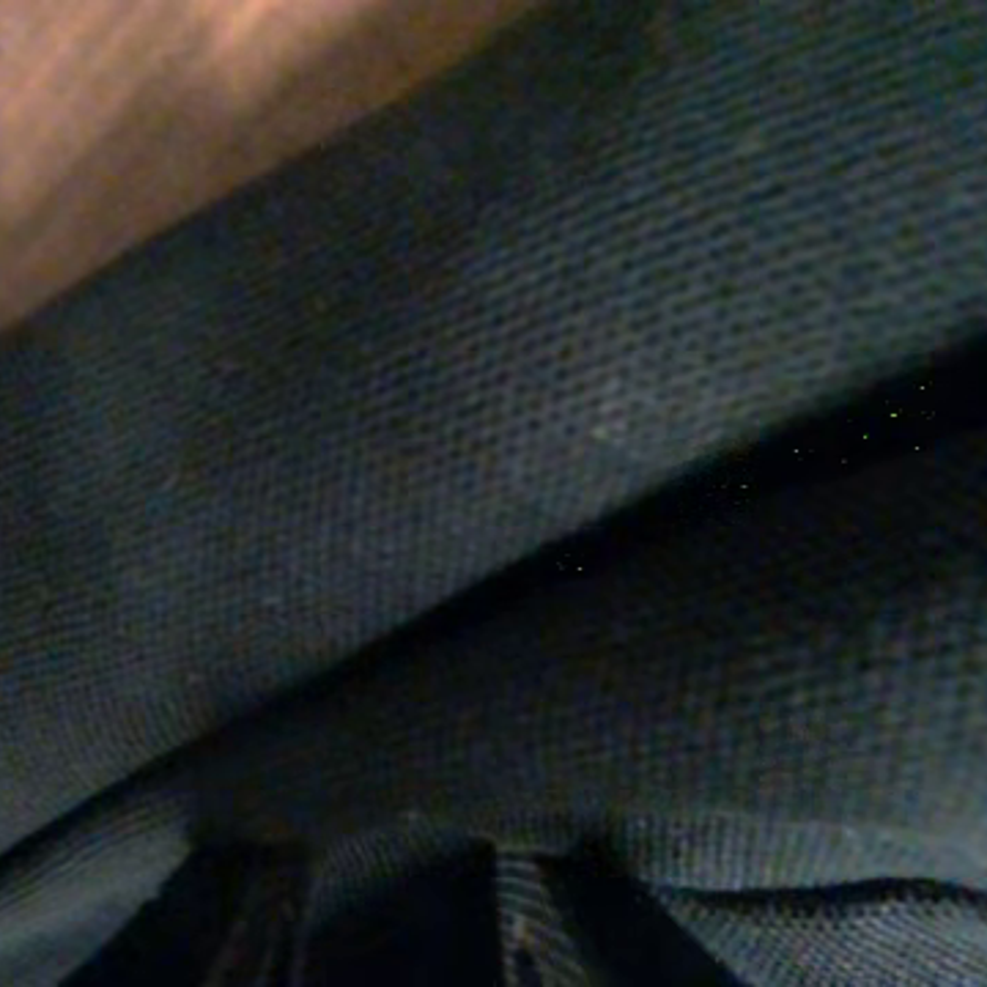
> In the end effector's frame, what is the left/right and up/down move toward the dark fabric at x=631, y=492 (cm)? Round it. Number only. Positive means left and up.
(-2, 4)
